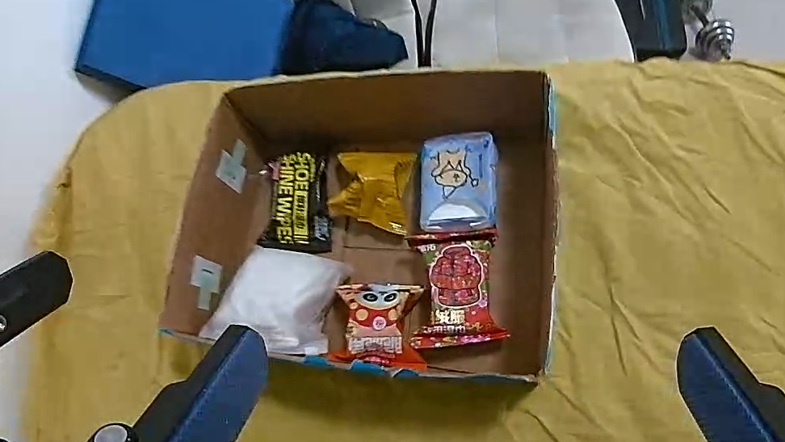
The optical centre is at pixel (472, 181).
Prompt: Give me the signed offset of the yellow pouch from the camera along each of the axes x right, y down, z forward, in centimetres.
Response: -8.6, 0.1, 44.8

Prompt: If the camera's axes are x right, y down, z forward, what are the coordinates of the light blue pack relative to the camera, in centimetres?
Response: -0.6, -0.7, 44.4

